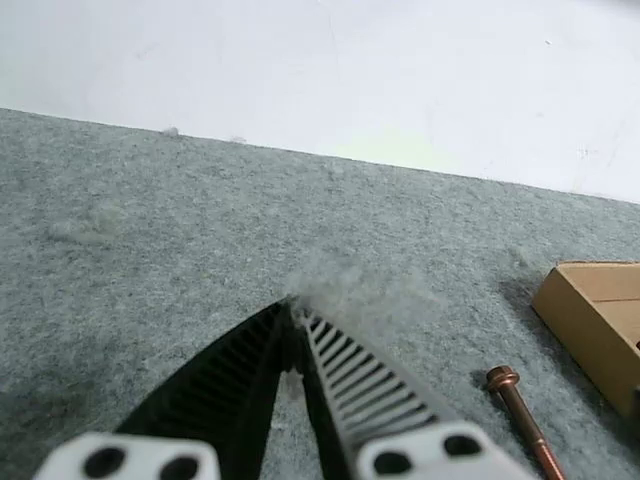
In camera coordinates, pixel x=297, y=188 has a depth of 0.394 m.
The depth of pixel x=411, y=306 is 0.308 m.
Comparing pixel x=352, y=453 with pixel x=280, y=164, the object at greater depth is pixel x=280, y=164.
